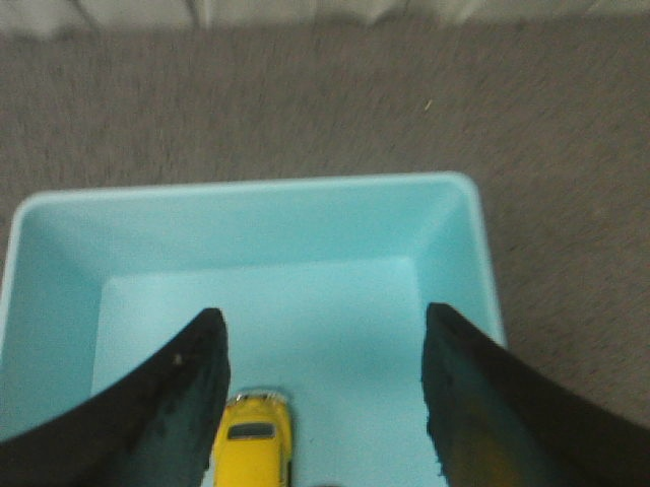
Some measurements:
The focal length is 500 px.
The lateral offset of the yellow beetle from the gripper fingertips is thirty-seven millimetres left.
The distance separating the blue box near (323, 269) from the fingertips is two hundred thirty millimetres.
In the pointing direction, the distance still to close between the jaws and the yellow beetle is one hundred sixteen millimetres.
